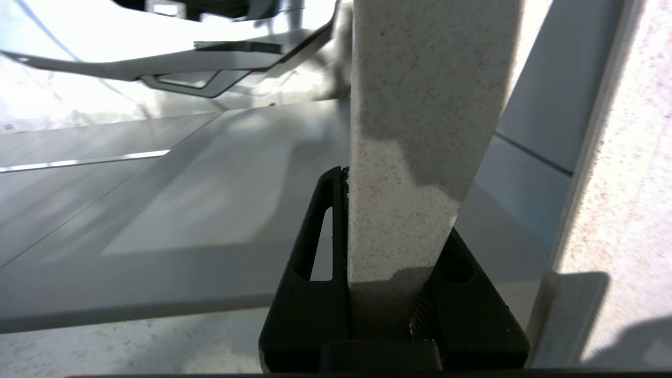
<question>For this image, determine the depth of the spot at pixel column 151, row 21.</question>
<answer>~60.9 centimetres</answer>
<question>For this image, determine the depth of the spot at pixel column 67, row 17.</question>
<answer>~63.8 centimetres</answer>
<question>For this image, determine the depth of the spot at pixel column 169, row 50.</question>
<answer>~62.6 centimetres</answer>
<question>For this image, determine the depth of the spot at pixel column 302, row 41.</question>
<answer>~60.4 centimetres</answer>
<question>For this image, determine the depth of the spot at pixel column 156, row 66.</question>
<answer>~64.5 centimetres</answer>
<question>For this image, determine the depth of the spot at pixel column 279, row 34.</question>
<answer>~59.3 centimetres</answer>
